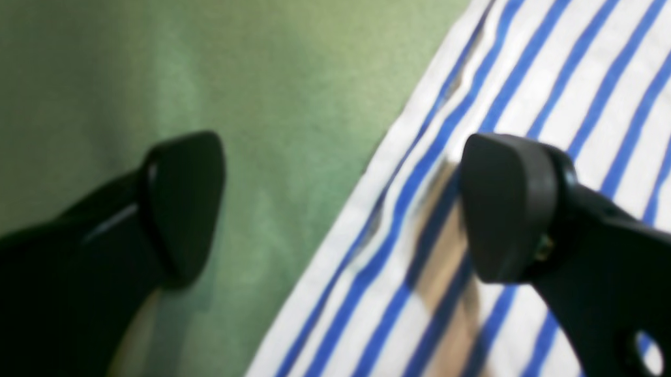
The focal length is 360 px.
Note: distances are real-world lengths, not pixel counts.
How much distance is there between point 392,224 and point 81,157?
105mm

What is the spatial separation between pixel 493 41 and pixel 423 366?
120 millimetres

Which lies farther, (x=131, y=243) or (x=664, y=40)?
(x=664, y=40)

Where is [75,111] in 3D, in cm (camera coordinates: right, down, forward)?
(-8.7, -2.6, 12.0)

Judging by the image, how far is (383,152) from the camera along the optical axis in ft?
0.409

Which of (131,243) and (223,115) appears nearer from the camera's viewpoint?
(131,243)

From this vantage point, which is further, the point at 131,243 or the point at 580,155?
the point at 580,155

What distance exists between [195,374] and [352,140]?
90 millimetres

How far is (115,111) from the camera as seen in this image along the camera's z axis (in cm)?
12.1

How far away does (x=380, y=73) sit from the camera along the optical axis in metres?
0.130

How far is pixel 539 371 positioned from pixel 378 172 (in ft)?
0.275

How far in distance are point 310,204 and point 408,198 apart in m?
0.033

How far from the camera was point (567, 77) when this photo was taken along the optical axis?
0.437 feet

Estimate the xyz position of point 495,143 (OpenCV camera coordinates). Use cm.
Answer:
(3.7, -1.0, 8.0)

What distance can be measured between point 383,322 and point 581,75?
0.394 ft

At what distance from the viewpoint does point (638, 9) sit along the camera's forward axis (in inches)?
5.51

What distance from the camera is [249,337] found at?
4.47 inches

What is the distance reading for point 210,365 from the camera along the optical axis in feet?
0.367

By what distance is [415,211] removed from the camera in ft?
0.393

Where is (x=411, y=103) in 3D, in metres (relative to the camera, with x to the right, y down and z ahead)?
(0.028, -0.031, 0.128)

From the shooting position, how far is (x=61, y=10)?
124 millimetres
